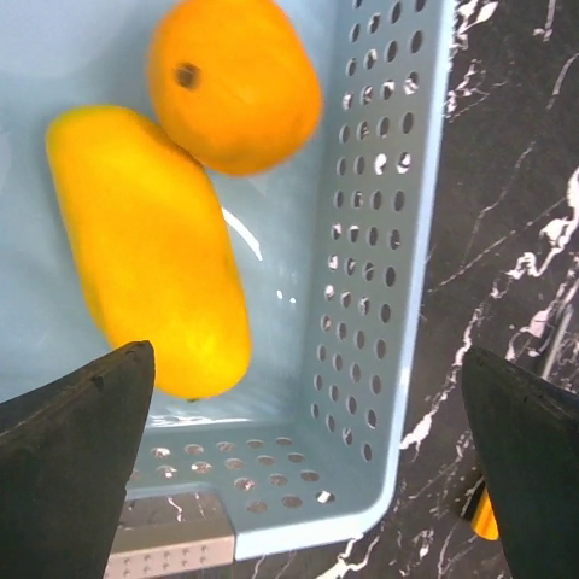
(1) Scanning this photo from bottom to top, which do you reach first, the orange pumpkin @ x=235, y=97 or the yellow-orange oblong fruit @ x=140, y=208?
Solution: The yellow-orange oblong fruit
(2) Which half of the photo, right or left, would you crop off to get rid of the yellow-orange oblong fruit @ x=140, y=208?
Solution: Left
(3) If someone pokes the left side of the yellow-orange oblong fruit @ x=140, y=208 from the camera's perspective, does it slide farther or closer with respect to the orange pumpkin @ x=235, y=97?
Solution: Closer
